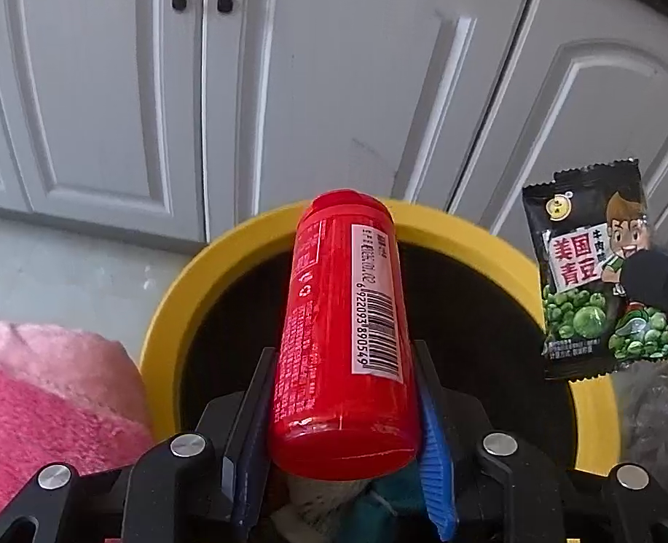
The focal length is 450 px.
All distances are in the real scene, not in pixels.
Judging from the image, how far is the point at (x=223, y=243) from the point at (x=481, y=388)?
roughly 22.5 centimeters
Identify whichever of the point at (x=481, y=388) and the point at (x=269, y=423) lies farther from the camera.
the point at (x=481, y=388)
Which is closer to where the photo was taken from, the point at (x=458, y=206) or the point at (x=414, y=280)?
the point at (x=414, y=280)
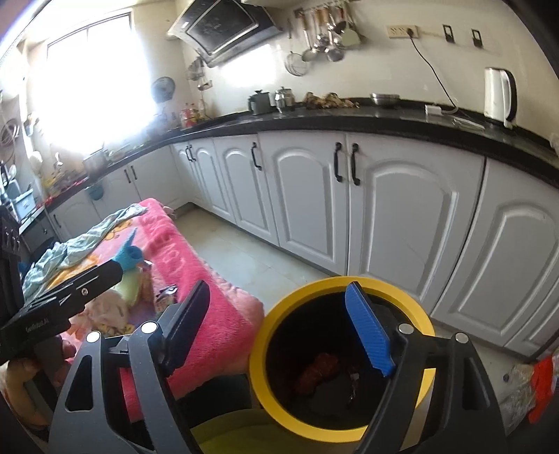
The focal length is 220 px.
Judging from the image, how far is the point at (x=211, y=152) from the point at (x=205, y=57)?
roughly 111.7 centimeters
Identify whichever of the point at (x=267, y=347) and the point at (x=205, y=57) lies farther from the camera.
the point at (x=205, y=57)
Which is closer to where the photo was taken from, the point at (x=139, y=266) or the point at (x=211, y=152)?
the point at (x=139, y=266)
